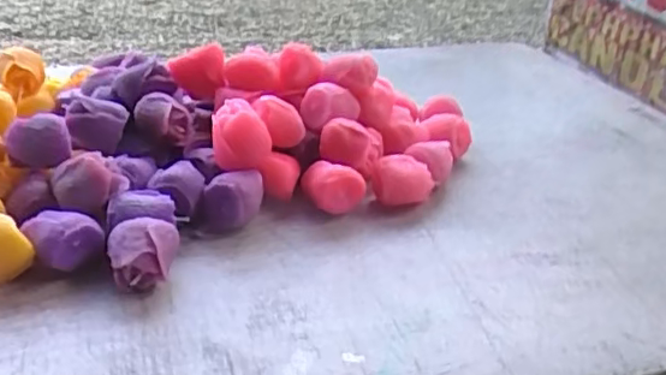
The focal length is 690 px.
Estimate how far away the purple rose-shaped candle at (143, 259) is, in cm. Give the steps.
Edge pixels: (143, 217), (143, 291)
Physical span ≈ 4.4 cm
Span in pixels = 291 - 217 = 74 px
Depth = focal length * physical span / span in pixels = 690 * 4.4 / 74 = 41.0 cm
